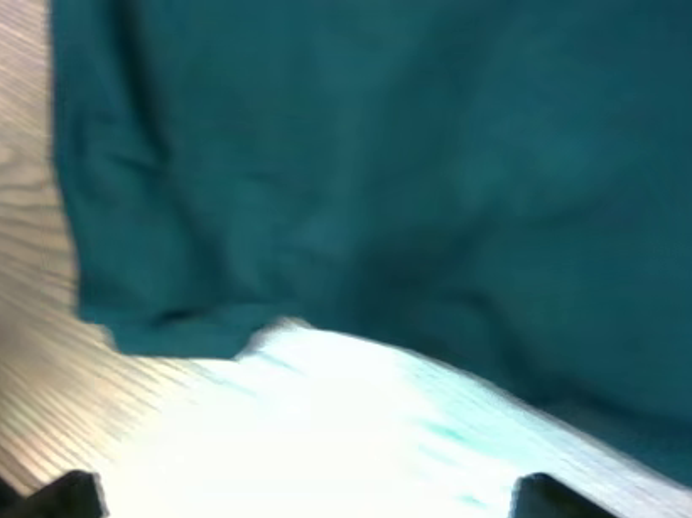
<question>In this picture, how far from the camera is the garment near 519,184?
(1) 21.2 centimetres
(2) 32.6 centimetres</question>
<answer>(1) 21.2 centimetres</answer>
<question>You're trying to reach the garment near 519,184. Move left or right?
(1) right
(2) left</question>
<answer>(1) right</answer>
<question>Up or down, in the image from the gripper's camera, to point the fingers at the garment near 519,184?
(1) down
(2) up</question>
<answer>(2) up</answer>
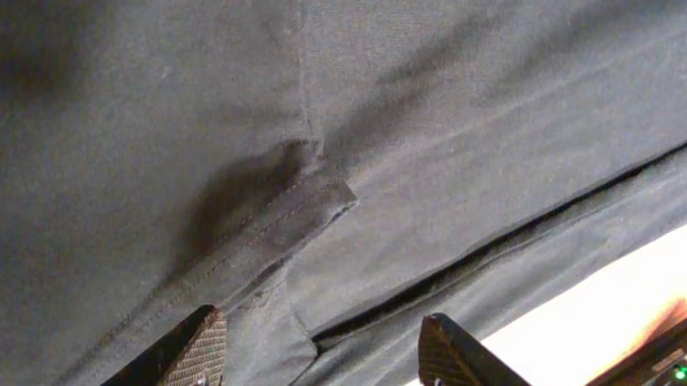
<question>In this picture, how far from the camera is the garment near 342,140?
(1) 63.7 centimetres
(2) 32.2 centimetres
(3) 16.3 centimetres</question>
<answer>(3) 16.3 centimetres</answer>
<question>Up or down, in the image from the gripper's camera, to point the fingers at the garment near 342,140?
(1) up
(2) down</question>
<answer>(1) up</answer>
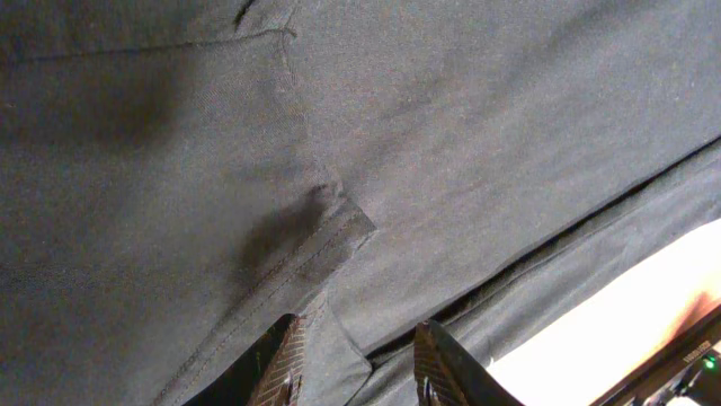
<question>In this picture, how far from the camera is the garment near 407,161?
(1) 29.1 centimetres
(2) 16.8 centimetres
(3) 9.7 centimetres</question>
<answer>(2) 16.8 centimetres</answer>
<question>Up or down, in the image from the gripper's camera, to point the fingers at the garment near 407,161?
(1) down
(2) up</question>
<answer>(2) up</answer>
